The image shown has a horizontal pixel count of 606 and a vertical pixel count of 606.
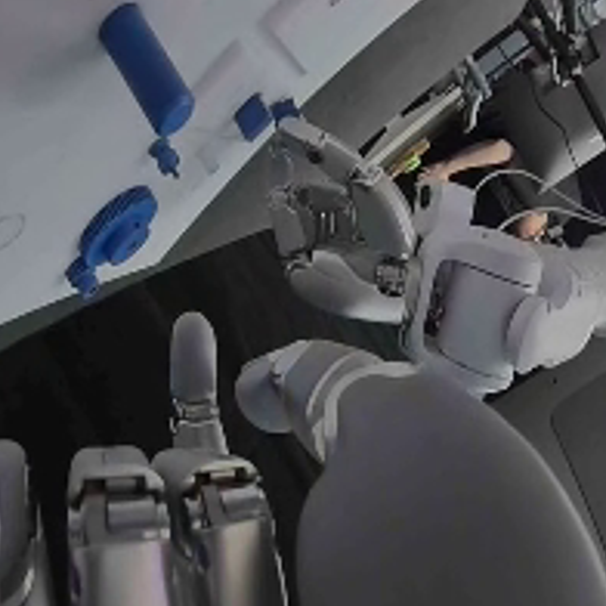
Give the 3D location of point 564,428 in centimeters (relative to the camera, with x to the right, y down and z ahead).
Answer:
(168.5, 57.7, 229.7)

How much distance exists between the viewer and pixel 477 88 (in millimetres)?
1407

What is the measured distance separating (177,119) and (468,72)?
1.554 metres

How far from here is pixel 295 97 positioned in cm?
34.5

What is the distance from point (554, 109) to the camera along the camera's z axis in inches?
55.31

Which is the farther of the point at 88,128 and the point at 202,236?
the point at 202,236

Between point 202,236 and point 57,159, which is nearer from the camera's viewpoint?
point 57,159

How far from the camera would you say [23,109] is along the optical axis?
0.121 meters

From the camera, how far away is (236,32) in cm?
21.0

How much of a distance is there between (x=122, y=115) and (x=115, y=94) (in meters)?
0.023

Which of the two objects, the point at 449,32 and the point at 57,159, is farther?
the point at 449,32

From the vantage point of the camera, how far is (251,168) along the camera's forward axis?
446 millimetres

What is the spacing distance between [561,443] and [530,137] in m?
1.615

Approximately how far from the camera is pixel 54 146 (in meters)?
0.152

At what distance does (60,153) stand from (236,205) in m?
0.371

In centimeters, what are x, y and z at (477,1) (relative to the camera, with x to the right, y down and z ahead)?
(21.4, -31.1, 45.9)

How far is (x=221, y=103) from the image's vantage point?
0.811ft

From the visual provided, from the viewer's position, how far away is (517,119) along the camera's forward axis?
1500mm

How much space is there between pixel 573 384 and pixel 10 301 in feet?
10.080

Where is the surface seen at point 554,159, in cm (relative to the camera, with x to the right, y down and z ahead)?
(94.3, -47.1, 140.2)

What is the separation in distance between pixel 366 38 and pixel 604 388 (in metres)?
2.823
